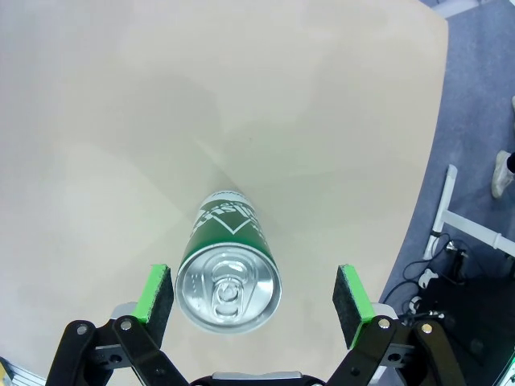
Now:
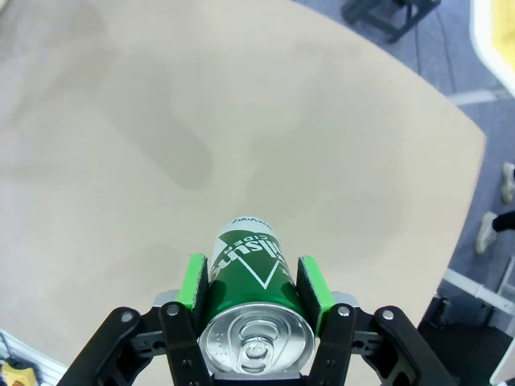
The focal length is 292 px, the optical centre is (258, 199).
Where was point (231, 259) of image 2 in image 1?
moved
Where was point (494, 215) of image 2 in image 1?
[508, 153]
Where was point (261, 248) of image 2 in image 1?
moved
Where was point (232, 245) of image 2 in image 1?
moved
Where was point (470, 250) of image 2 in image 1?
[486, 194]
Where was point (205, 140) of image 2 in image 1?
[28, 94]
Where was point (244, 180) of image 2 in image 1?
[66, 127]
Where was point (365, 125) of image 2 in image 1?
[216, 19]
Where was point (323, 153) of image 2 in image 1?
[154, 69]
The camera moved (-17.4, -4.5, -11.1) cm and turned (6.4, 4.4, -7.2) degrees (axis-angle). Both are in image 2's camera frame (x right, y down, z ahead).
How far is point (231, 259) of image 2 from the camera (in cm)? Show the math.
Match in image 1: it moved, so can't triangulate
Depth ~ 14.1 cm
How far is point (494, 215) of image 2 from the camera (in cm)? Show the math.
Match in image 1: (508, 153)
Lens distortion: too large to triangulate
Depth ~ 142.7 cm
